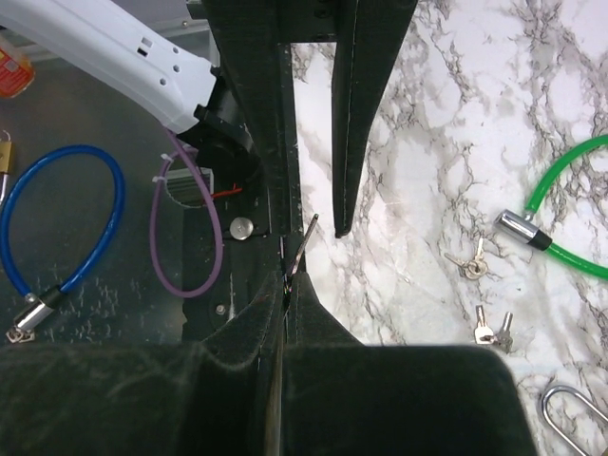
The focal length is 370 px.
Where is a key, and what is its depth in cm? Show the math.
Position in the image: (503, 341)
Endpoints: (502, 350), (507, 311)
Size in pixels = √((507 - 502)² + (350 - 311)²) = 39 px
Actual size ≈ 4.1 cm
Distance from the camera = focal length · actual size / size in pixels = 370 · 4.1 / 39 = 38.9 cm
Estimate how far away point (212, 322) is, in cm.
43.5
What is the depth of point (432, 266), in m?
0.425
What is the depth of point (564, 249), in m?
0.412
